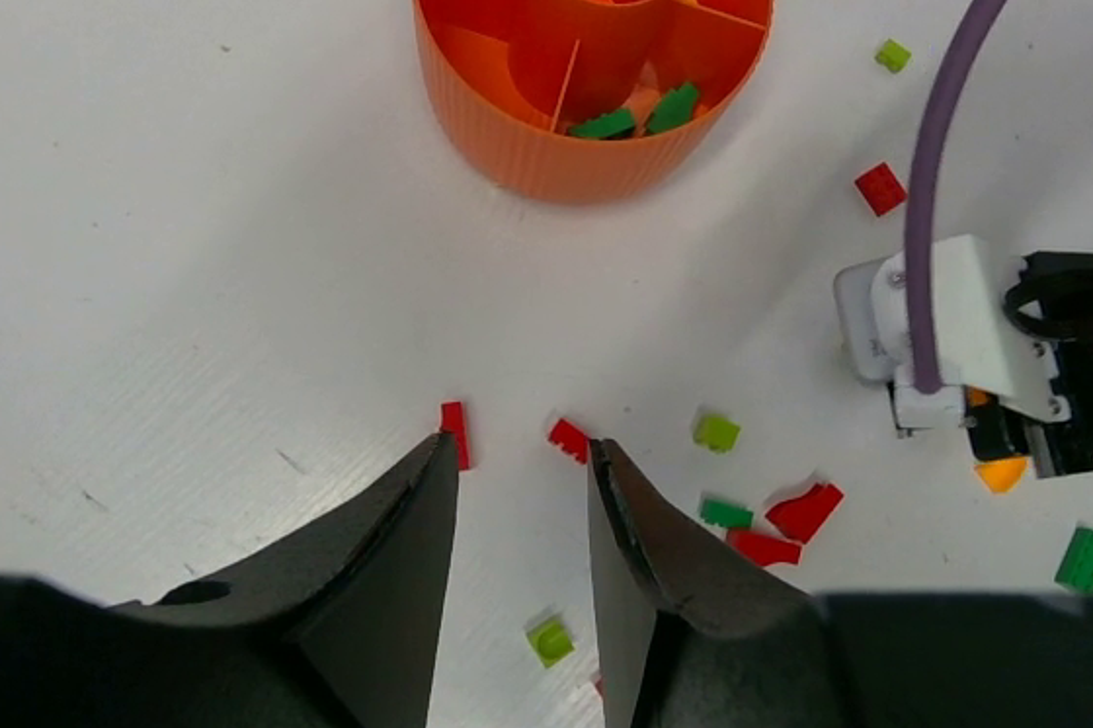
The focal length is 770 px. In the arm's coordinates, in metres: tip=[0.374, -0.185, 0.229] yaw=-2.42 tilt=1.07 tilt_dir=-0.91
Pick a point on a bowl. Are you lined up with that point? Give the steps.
Bowl: pixel (514, 143)
Where the gripper would land if it went straight down: (493, 483)
Offset right in the image ≈ 0.004 m
Offset up in the image ≈ 0.133 m
Image right, in the arm's axes = (cos(yaw), sin(yaw)) = (cos(-2.42), sin(-2.42)) = (-0.751, -0.661)
Image up, in the arm's axes = (-sin(yaw), cos(yaw)) = (0.661, -0.751)
Move = offset right × image right + offset up × image up = 0.004 × (-0.751, -0.661) + 0.133 × (0.661, -0.751) = (0.085, -0.103) m
Target = tip + move = (0.374, -0.185) + (0.085, -0.103) = (0.459, -0.288) m
Distance to move = √(0.085² + (-0.103)²) = 0.134 m
Lined up (within 0.02 m)? 0.134 ≥ 0.02, so no
